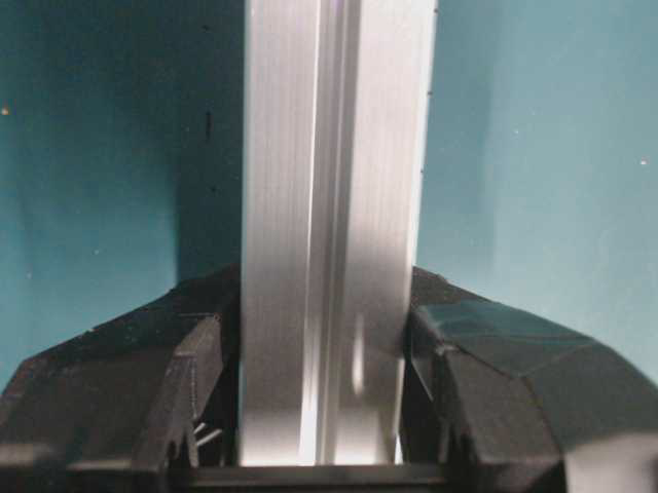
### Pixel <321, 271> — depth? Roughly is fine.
Pixel <321, 271> sits about 0.12 metres away.

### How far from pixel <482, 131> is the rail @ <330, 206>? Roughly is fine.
About 0.06 metres, straight-line.

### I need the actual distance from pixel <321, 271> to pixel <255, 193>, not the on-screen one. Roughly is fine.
Estimated: 0.02 metres.

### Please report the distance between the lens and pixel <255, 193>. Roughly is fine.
It's roughly 0.11 metres from the lens.

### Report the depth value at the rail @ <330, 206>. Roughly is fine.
Estimated at 0.11 metres.

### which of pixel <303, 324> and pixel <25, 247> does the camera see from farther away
Pixel <25, 247> sits farther back.

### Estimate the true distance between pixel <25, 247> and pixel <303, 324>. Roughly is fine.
Roughly 0.08 metres in a straight line.

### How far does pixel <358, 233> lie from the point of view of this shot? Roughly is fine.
0.11 metres.

